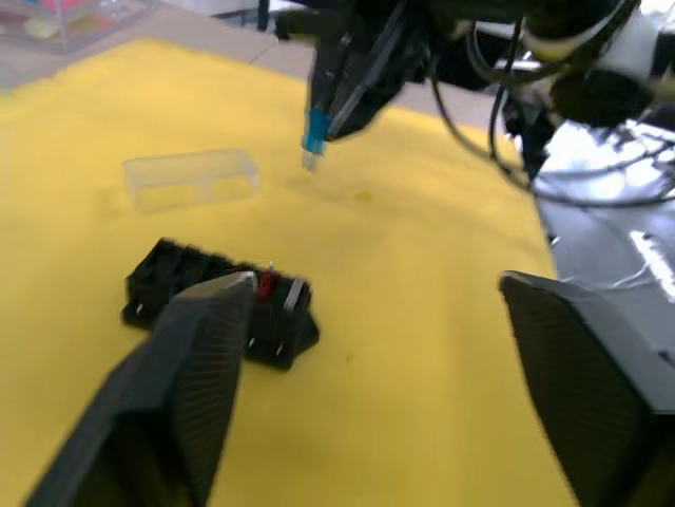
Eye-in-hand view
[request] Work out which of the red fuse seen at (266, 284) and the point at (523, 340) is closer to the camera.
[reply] the point at (523, 340)
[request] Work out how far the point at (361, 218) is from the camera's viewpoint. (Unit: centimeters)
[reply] around 33 cm
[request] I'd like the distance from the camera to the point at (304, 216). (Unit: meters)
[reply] around 0.31 m
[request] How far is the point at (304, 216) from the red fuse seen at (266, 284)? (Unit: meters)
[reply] around 0.11 m
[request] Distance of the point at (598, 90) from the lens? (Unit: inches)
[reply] around 11 in
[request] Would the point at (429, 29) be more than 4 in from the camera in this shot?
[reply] yep
